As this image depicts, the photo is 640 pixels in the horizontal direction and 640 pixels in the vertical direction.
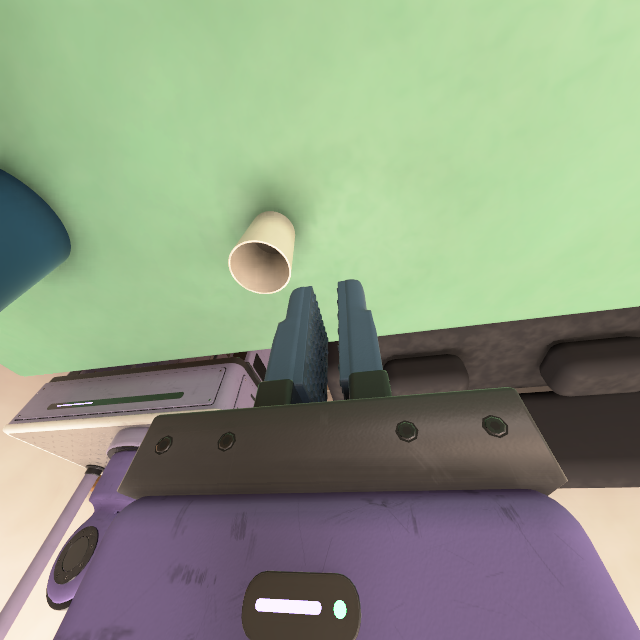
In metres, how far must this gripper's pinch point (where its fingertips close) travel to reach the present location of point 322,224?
0.245

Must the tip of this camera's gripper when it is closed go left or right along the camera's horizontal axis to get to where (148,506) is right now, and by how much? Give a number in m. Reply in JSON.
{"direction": "left", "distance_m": 0.044}

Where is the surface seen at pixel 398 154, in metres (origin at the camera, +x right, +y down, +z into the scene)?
(0.085, -0.179, 0.287)

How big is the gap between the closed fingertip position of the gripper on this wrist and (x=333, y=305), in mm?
308

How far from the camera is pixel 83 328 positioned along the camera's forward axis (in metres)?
0.502

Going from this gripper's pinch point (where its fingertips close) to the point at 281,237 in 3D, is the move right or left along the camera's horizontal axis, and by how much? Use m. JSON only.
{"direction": "left", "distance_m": 0.049}

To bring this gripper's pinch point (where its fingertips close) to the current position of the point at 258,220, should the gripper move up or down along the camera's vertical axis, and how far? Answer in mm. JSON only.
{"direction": "up", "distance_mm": 114}

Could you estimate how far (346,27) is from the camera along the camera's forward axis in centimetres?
22.5

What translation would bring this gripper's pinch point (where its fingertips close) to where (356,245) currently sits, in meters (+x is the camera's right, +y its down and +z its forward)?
(0.044, -0.099, 0.231)

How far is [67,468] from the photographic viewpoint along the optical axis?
1258 millimetres

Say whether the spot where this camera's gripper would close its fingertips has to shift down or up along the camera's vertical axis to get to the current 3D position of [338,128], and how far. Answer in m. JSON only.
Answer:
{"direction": "up", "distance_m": 0.195}

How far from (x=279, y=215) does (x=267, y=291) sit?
98 mm

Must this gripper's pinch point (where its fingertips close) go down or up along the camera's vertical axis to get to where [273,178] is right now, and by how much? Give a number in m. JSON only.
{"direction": "up", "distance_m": 0.162}

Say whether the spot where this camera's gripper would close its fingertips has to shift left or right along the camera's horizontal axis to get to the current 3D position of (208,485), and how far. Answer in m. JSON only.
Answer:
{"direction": "left", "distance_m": 0.031}

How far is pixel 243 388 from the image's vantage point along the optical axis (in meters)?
0.594

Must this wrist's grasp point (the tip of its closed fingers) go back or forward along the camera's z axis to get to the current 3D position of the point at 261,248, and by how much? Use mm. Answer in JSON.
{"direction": "forward", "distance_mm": 230}

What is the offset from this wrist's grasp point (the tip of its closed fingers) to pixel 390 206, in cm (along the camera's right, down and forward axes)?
(8.0, -13.6, 19.4)

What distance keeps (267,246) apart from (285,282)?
0.283 ft

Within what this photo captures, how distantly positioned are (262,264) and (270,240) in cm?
7.7

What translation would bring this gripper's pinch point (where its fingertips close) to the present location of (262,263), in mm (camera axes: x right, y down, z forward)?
(-81, -71, 215)
